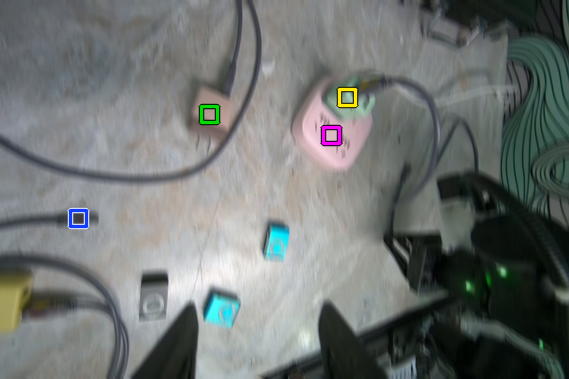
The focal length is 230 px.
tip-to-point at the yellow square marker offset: right: 9.8 cm, up: 5.3 cm, forward: 19.9 cm
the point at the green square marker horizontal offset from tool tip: left: 5.2 cm
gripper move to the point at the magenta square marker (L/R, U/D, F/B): right: 9.6 cm, up: 0.4 cm, forward: 22.8 cm
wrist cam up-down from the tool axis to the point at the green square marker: up: 3.7 cm
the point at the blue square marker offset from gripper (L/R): left: 17.8 cm
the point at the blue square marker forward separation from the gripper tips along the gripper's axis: 12.4 cm
